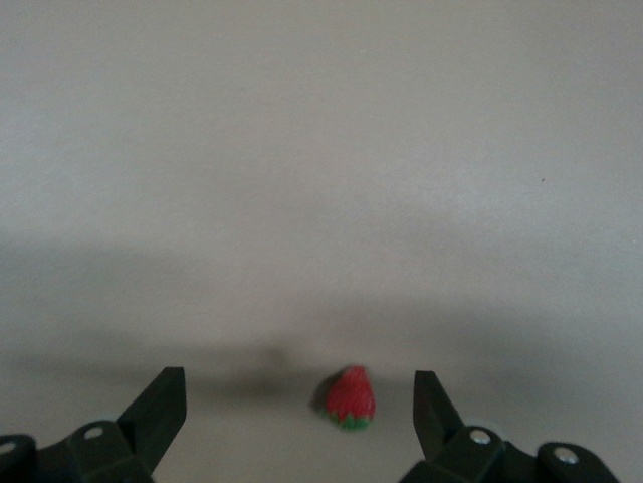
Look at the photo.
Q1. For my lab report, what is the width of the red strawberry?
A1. roughly 28 millimetres

